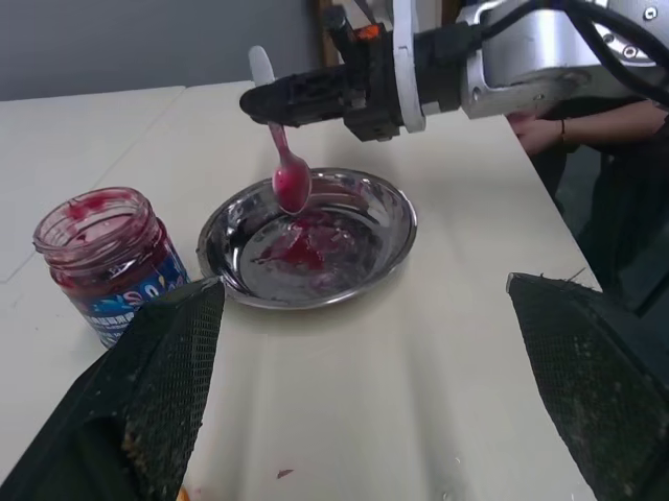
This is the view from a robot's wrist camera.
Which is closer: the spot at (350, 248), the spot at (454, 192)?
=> spot at (350, 248)
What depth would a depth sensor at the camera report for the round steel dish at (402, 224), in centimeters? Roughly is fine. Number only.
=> 27
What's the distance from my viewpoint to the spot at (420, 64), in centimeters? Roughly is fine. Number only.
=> 22
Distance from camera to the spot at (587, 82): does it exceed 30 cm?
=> no
